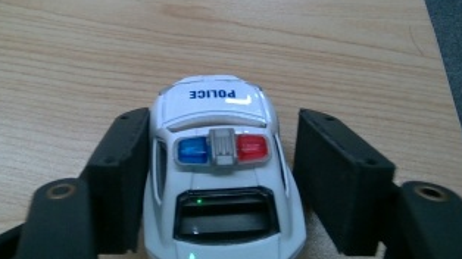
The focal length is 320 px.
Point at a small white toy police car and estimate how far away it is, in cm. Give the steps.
Location: (224, 222)
Edges: (147, 182), (293, 182)
Size in pixels = 293 - 147 = 146 px
Real size ≈ 3.5 cm
Distance = focal length × real size / size in pixels = 320 × 3.5 / 146 = 7.7 cm
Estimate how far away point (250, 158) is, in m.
0.072
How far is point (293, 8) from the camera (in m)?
0.145
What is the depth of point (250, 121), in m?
0.090
